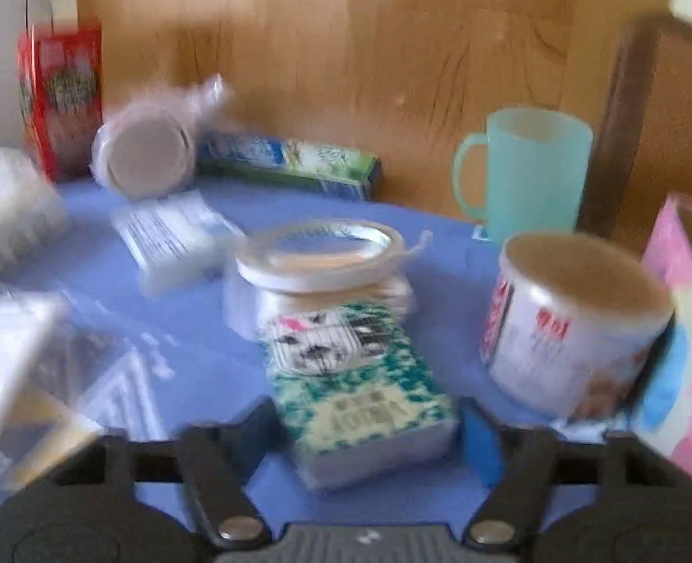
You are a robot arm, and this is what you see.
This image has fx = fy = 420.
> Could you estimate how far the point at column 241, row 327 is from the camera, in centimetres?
19.8
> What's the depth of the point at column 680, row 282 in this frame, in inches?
5.2
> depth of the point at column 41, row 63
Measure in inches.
11.9
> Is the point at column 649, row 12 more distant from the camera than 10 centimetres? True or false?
True.
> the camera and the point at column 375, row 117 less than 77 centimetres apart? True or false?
True.
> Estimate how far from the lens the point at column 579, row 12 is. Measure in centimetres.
25.5
